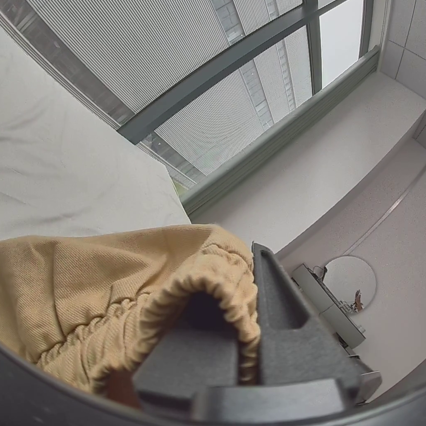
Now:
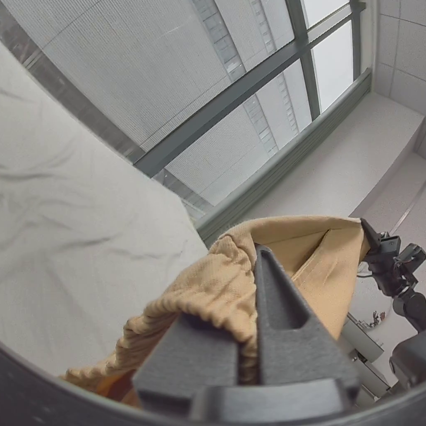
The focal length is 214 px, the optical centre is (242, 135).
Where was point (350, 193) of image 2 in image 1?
[344, 175]
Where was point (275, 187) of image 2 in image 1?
[268, 161]
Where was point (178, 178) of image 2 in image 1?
[169, 144]
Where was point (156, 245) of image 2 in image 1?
[132, 221]
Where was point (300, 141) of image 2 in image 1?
[297, 115]
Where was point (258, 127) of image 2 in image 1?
[255, 97]
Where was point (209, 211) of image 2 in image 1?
[200, 182]
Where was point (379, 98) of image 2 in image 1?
[385, 78]
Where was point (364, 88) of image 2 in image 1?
[370, 66]
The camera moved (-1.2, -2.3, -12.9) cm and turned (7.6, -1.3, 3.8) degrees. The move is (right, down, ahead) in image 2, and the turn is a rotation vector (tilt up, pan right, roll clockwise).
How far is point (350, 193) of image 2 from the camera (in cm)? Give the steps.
Same point in image 1: (344, 175)
Lens distortion: too large to triangulate
Estimated depth ≈ 196.8 cm
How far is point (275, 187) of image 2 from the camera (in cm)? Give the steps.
Same point in image 1: (268, 161)
Lens distortion: small
With the camera's turn undone = (268, 161) rotated by (-7.6, 1.3, -3.8) degrees = (276, 189)
Disparity in y = 189 − 187 = 2 px, too small to triangulate
Estimated depth ≈ 225.9 cm
